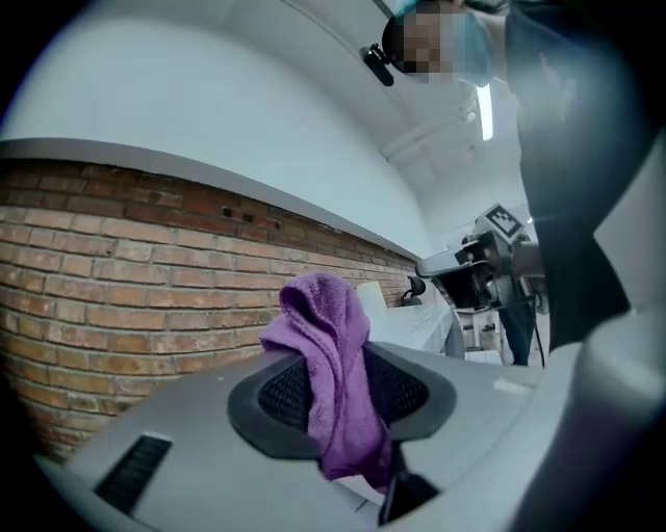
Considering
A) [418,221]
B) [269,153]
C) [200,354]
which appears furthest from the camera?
[418,221]

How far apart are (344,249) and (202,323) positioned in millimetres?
732

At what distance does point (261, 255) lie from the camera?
52.7 centimetres

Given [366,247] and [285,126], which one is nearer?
[285,126]

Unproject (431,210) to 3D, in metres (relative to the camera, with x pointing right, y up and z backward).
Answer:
(1.982, 1.127, -2.840)

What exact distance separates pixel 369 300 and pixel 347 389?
0.654 meters

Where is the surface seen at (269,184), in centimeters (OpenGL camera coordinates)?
(-21.0, 25.8, -44.7)

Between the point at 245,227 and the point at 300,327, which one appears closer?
the point at 300,327

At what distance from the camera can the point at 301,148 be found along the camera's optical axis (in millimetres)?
610

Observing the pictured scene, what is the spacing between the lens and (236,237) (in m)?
0.473

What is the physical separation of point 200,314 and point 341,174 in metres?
0.897

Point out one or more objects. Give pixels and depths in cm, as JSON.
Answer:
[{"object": "cloth", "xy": [331, 364], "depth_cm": 8.8}]

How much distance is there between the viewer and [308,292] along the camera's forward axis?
9.9cm

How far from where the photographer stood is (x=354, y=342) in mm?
100

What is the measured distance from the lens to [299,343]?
0.089 meters

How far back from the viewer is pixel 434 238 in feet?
9.091

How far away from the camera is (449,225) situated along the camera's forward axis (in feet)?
8.550

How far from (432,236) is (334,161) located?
2787 mm
